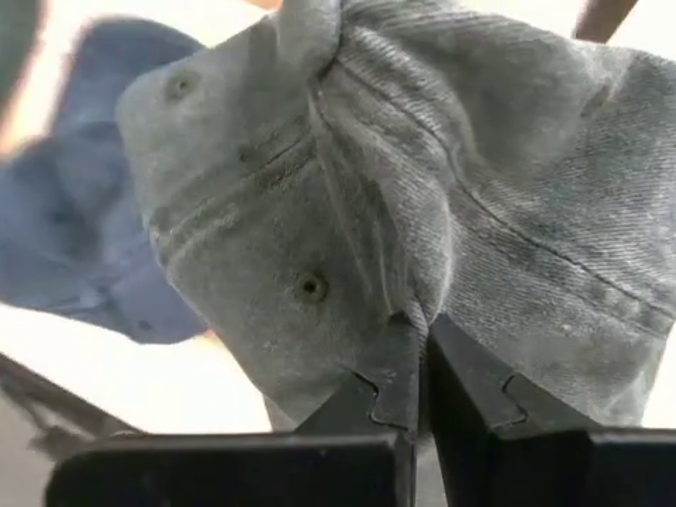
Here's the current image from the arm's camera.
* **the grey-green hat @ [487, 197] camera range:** 0.11 m
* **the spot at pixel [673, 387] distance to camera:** 0.28 m
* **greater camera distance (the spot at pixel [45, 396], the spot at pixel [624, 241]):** the spot at pixel [45, 396]
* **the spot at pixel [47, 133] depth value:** 0.35 m
